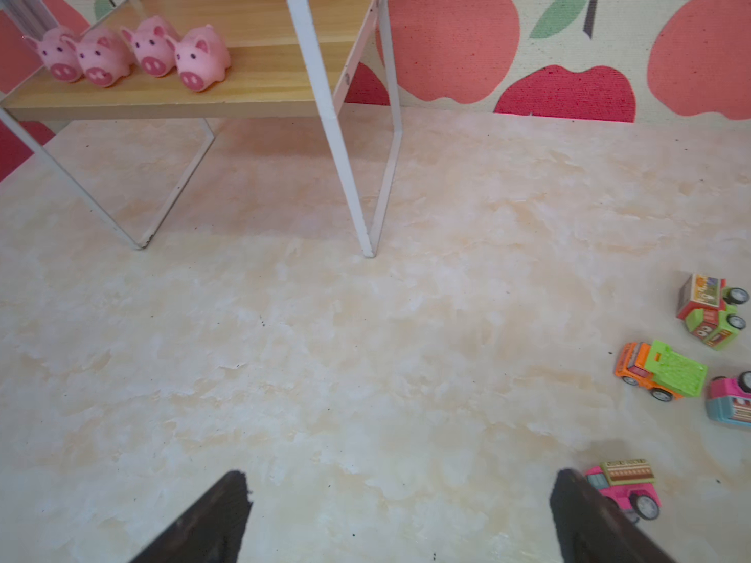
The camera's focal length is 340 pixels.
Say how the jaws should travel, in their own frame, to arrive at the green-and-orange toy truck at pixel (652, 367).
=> 18.9 cm to the right, 7.4 cm down, 13.9 cm forward
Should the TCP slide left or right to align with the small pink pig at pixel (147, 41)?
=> Left!
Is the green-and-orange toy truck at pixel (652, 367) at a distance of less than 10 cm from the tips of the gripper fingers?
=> nope
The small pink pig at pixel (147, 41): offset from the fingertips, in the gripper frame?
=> 18.7 cm to the left, 12.9 cm up, 25.1 cm forward
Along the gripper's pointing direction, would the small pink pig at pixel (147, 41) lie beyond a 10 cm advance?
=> yep
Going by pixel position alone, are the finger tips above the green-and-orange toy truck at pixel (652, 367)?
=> Nope
